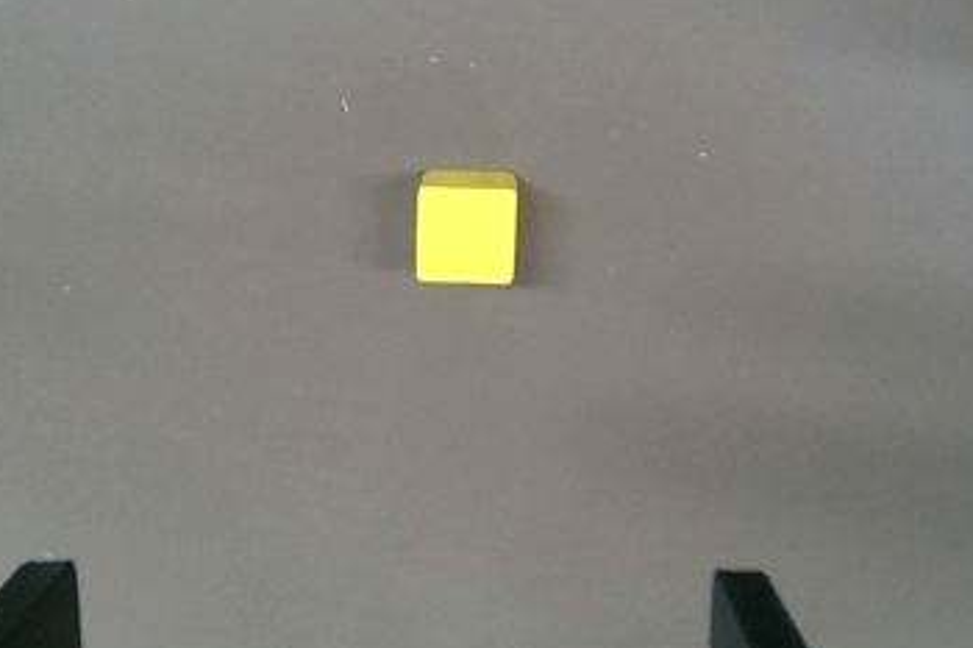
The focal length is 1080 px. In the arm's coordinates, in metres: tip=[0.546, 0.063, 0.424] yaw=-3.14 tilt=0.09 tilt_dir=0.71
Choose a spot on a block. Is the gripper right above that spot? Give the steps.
Block: at (465, 212)
Spot straight below the gripper: (501, 190)
Error right in the image ≈ -0.018 m
Error up in the image ≈ -0.012 m
Image right, in the arm's axes = (cos(yaw), sin(yaw)) = (cos(-3.14), sin(-3.14)) = (-1.000, -0.002)
Image up, in the arm's axes = (-sin(yaw), cos(yaw)) = (0.002, -1.000)
Move = error right × image right + error up × image up = -0.018 × (-1.000, -0.002) + (-0.012) × (0.002, -1.000) = (0.018, 0.012) m
New position = tip + move = (0.546, 0.063) + (0.018, 0.012) = (0.564, 0.075) m
Length of the move = √(0.018² + 0.012²) = 0.022 m
Lined up (within 0.02 m)? 0.022 ≥ 0.02, so no
